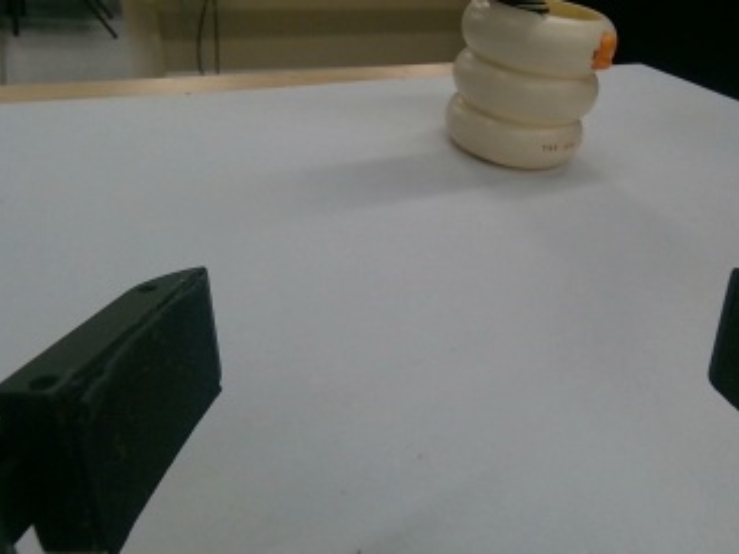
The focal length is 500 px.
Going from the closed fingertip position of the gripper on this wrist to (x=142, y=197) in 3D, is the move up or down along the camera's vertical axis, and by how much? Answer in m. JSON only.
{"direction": "up", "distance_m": 0.044}

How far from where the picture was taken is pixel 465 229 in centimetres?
28.2

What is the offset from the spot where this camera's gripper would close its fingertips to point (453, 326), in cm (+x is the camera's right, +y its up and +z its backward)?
(1.8, -2.0, -10.8)

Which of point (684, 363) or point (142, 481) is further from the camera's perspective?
point (684, 363)

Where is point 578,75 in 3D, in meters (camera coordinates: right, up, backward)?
(0.133, 0.128, -0.307)

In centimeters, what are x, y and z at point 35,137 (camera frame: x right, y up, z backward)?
(-20.0, 8.4, -31.8)

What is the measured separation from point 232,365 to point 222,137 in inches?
8.11

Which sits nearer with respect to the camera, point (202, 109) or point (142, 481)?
point (142, 481)

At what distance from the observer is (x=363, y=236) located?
26.7 centimetres

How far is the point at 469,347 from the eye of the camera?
209mm

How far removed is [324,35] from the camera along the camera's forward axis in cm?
159.7

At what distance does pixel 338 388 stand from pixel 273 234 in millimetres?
104

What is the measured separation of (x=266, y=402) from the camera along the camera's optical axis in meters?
0.179

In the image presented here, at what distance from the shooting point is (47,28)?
8.975 feet

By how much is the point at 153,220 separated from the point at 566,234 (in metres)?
0.227

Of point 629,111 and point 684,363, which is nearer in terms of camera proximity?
point 684,363

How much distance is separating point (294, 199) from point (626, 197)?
0.227 metres

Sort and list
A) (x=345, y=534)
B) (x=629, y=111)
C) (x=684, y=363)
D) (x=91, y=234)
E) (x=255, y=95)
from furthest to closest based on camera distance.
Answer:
(x=629, y=111)
(x=255, y=95)
(x=91, y=234)
(x=684, y=363)
(x=345, y=534)

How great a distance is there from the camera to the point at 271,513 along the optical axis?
0.148m

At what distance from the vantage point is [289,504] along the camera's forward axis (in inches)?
5.95

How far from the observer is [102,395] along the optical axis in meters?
0.064

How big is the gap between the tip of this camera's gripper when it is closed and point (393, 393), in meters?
0.087

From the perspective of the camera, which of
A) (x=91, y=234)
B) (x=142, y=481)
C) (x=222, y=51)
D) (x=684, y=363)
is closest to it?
(x=142, y=481)

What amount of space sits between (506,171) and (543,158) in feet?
0.087

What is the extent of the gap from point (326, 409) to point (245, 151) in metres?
0.211

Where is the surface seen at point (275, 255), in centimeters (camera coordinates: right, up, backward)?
(-4.4, 1.1, -24.7)

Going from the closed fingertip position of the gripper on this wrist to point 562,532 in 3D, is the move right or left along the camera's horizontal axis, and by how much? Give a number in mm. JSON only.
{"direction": "right", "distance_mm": 40}
